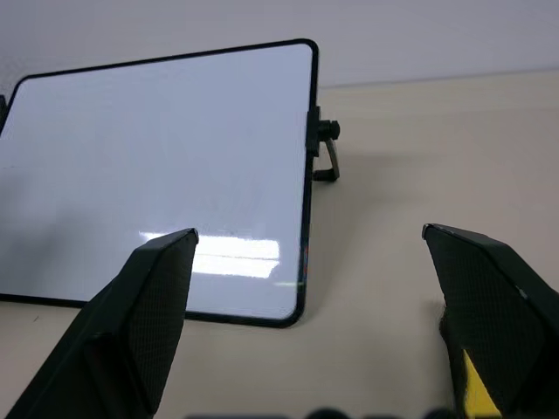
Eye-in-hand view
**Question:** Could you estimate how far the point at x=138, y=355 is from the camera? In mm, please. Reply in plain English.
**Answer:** In camera coordinates, the point at x=138, y=355 has a depth of 62 millimetres.

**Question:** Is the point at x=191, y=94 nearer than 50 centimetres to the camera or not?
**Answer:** yes

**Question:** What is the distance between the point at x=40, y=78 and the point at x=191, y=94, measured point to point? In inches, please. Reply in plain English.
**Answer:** The segment joining the point at x=40, y=78 and the point at x=191, y=94 has a length of 6.2 inches.

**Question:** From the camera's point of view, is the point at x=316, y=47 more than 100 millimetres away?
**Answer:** yes

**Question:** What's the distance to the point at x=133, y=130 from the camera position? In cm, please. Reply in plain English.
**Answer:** The point at x=133, y=130 sits 26.5 centimetres from the camera.

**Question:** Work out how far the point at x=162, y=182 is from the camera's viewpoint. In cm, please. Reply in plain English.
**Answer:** The point at x=162, y=182 is at a depth of 24.1 centimetres.

